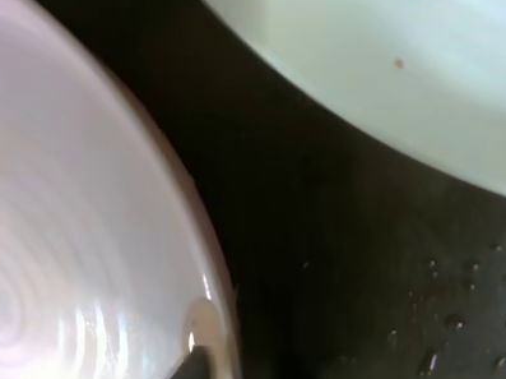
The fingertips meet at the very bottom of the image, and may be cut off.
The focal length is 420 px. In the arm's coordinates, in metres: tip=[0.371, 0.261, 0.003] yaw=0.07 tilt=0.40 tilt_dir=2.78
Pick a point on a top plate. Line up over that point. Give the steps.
Top plate: at (492, 77)
Spot straight below the gripper: (247, 355)
Gap right in the image ≈ 0.044 m
Gap up in the image ≈ 0.063 m
Image right, in the arm's axes = (cos(yaw), sin(yaw)) = (cos(0.07), sin(0.07)) = (0.998, 0.070)
Image up, in the arm's axes = (-sin(yaw), cos(yaw)) = (-0.070, 0.998)
Move = gap right × image right + gap up × image up = 0.044 × (0.998, 0.070) + 0.063 × (-0.070, 0.998) = (0.040, 0.066) m
New position = tip + move = (0.371, 0.261) + (0.040, 0.066) = (0.411, 0.327) m
Distance to move = √(0.040² + 0.066²) = 0.077 m
Lined up before the move (within 0.02 m)? 0.077 ≥ 0.02, so no
